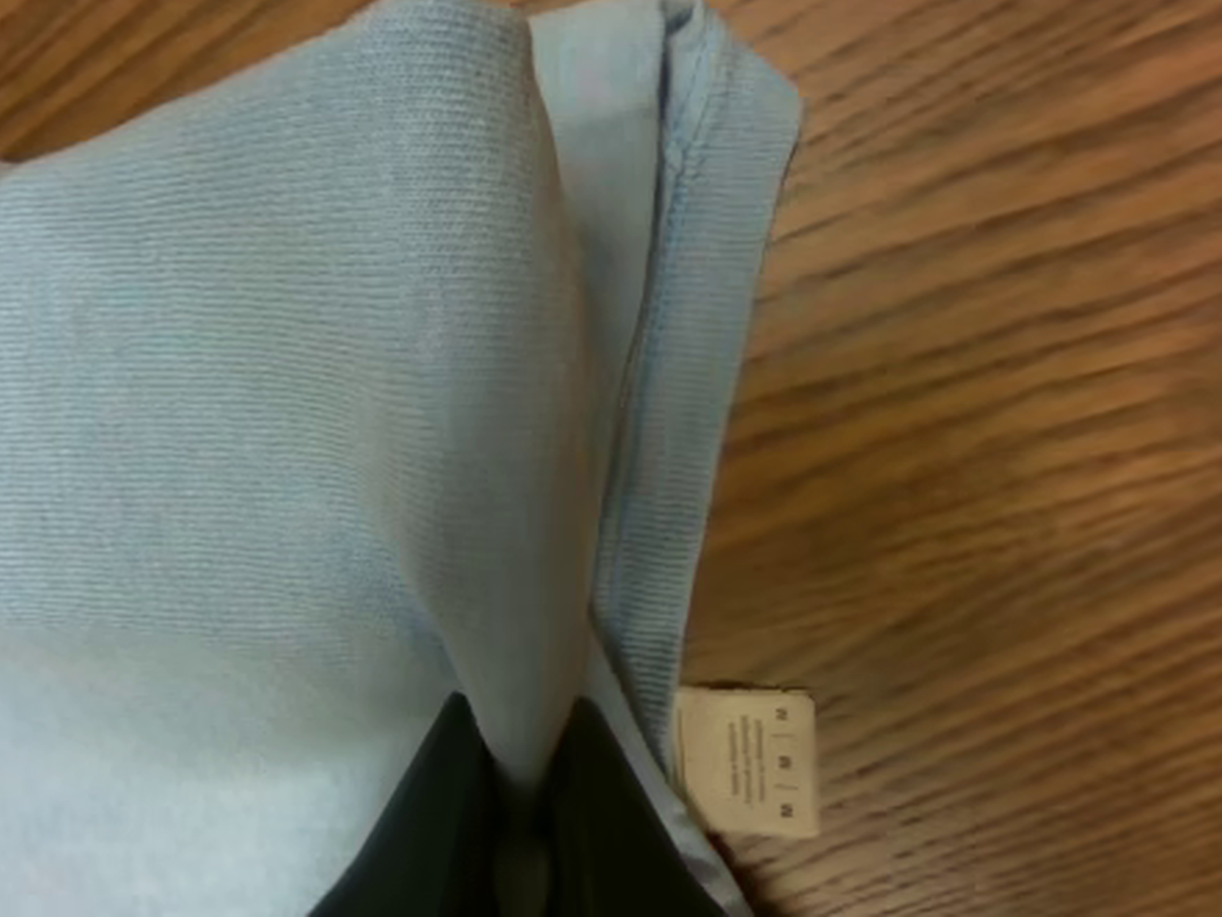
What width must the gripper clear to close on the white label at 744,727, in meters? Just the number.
0.024

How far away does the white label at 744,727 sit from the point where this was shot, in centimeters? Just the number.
16.0

